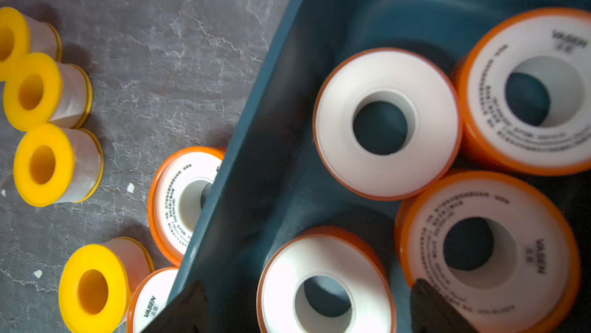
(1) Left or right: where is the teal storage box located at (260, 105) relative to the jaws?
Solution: left
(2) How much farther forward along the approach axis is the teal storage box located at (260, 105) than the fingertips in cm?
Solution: 4.0cm
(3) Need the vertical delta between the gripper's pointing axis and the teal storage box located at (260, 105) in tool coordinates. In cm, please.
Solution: up 5.6cm
